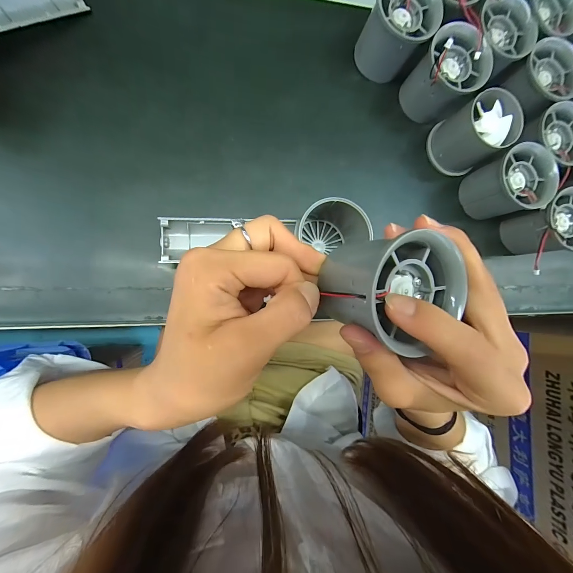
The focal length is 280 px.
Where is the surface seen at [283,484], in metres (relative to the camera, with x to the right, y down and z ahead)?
(-0.003, 0.169, 0.236)

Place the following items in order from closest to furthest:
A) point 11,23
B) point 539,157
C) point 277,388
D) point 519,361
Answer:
point 519,361
point 11,23
point 539,157
point 277,388

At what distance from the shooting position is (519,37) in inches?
9.59

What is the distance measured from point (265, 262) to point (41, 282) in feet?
0.667

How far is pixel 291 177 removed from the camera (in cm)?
25.1

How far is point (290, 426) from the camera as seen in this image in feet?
1.093

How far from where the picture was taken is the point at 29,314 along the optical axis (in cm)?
21.3

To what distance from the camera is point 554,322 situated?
16.77 inches

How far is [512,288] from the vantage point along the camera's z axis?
0.945 ft

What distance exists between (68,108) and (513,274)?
437 mm

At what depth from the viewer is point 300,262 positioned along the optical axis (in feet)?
0.493

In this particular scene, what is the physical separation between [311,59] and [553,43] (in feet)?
0.680

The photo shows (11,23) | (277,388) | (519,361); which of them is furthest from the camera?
(277,388)

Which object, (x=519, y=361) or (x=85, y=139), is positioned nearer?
(x=519, y=361)

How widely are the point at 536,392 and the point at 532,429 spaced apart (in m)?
0.054

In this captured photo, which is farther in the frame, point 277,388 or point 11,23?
point 277,388

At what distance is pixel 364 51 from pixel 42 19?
255 millimetres

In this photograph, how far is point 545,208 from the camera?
0.242m

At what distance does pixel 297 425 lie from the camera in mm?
335

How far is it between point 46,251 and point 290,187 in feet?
0.678

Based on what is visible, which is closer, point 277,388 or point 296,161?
point 296,161

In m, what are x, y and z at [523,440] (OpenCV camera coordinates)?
(0.361, 0.235, 0.423)

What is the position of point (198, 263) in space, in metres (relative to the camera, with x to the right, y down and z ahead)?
(-0.037, -0.010, 0.115)
